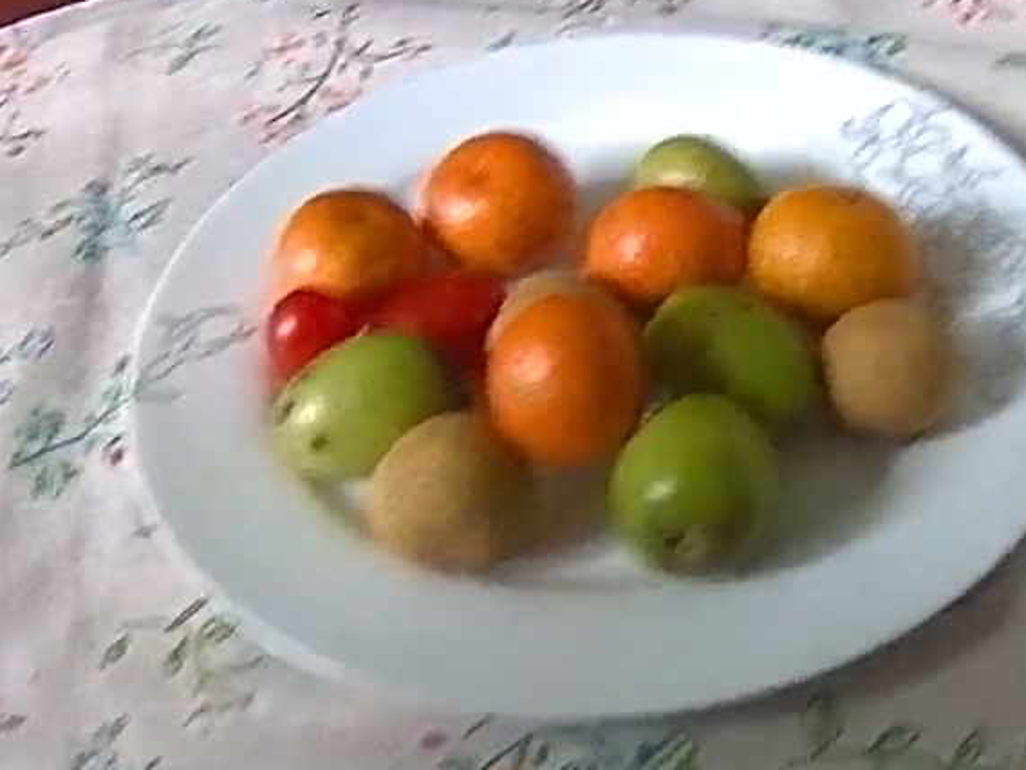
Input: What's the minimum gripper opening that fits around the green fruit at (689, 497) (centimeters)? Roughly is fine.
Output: Approx. 3 cm.
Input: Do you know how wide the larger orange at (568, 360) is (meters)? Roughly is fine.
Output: Approx. 0.03 m.
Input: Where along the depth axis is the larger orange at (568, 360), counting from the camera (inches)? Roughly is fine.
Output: Approx. 9 in.
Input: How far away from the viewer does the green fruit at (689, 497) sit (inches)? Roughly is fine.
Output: Approx. 9 in.
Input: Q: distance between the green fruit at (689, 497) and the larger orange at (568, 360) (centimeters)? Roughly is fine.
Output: Approx. 3 cm.
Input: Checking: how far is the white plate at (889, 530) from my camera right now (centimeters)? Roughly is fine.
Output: Approx. 24 cm.
